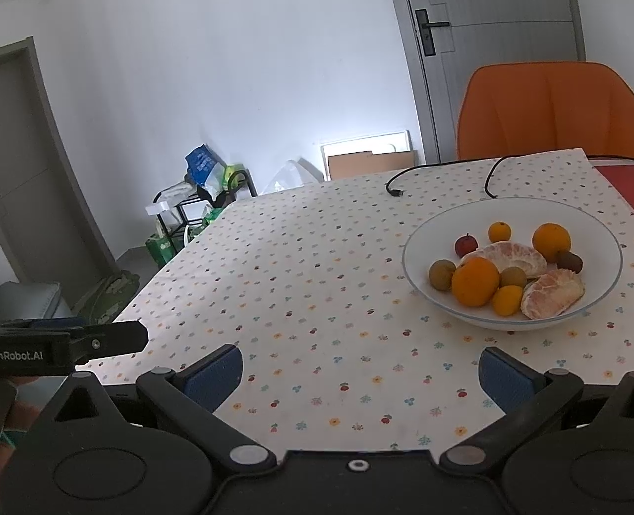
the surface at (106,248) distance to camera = 2.60 m
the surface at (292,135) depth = 1.94 m
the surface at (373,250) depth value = 0.44 m
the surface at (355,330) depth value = 0.33 m
